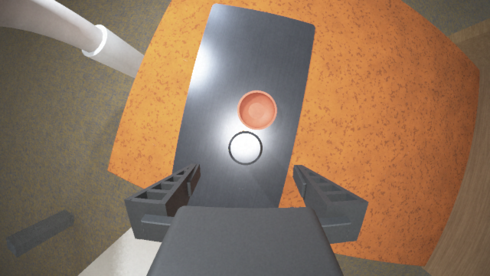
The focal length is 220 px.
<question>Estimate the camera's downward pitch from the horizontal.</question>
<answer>88 degrees</answer>
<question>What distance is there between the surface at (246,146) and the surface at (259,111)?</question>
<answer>5.8 inches</answer>
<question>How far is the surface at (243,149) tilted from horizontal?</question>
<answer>0 degrees</answer>
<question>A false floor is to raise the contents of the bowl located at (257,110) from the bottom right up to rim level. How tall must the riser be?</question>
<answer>0.7 inches</answer>
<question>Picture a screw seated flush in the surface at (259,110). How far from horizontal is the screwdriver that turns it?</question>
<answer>90 degrees</answer>
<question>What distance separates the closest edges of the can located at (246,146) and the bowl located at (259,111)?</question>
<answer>0.2 inches</answer>
